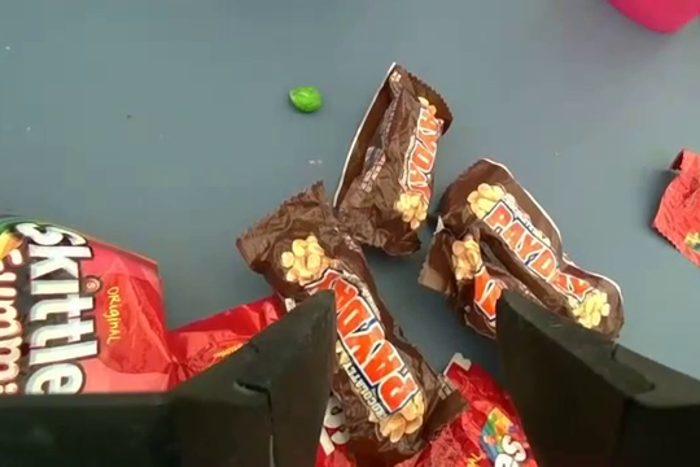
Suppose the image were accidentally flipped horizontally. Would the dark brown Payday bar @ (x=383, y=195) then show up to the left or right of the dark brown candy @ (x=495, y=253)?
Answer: right
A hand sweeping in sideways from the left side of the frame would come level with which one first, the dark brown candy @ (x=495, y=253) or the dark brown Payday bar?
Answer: the dark brown Payday bar
